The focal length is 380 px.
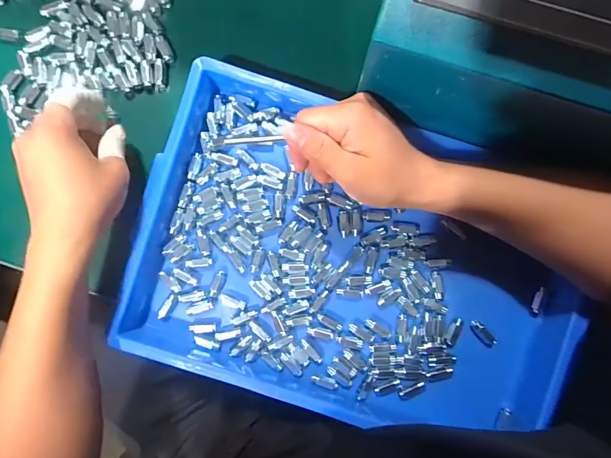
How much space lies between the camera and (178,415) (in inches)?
20.53

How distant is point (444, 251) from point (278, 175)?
0.188m

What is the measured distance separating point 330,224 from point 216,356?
0.179 metres

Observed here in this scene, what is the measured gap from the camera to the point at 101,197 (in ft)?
1.016

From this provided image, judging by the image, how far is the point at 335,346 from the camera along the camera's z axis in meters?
0.389

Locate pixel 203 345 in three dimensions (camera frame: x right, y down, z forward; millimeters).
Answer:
(-106, 120, 392)

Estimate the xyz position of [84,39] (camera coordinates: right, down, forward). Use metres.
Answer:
(-0.235, -0.202, 0.403)

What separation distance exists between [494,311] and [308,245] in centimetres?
20.5

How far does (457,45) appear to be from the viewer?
233 mm

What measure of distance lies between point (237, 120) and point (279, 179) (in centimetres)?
8.0

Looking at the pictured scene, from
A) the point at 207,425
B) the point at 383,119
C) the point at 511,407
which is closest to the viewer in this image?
the point at 383,119

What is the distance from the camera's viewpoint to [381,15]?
0.770 ft

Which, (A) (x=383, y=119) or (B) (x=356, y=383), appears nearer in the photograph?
(A) (x=383, y=119)

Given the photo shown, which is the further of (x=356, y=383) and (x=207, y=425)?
(x=207, y=425)

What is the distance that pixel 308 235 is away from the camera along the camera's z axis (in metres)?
0.393

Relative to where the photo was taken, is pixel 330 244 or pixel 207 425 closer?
pixel 330 244

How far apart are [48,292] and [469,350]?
389 mm

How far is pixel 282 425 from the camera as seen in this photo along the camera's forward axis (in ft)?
1.435

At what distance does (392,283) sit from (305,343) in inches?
4.31

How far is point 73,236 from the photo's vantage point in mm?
302

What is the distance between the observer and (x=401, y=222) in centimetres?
39.2

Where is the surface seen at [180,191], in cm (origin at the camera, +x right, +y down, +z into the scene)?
(-12.9, -3.9, 39.1)

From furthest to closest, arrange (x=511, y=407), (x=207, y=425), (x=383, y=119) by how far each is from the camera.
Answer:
(x=207, y=425), (x=511, y=407), (x=383, y=119)
